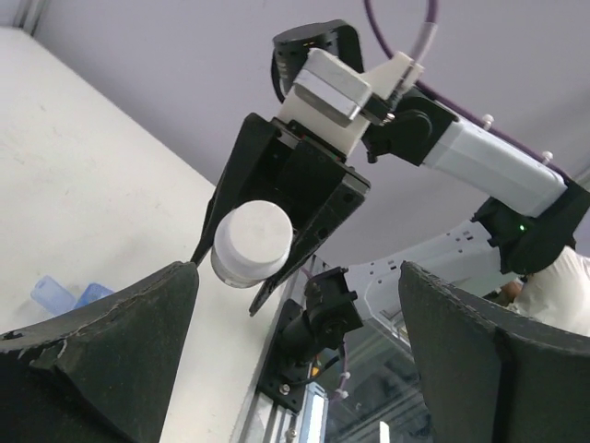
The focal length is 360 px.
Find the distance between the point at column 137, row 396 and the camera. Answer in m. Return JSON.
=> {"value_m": 0.096}
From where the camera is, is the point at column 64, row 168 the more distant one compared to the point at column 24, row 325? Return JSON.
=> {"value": true}
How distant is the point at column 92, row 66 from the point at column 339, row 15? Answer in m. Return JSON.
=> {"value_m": 0.507}
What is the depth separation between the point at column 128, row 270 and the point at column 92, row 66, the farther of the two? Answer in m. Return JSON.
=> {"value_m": 0.275}
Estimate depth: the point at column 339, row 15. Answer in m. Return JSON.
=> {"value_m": 0.642}
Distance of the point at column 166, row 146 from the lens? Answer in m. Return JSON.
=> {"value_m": 0.778}
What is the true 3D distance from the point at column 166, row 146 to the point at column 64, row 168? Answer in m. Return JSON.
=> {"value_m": 0.286}
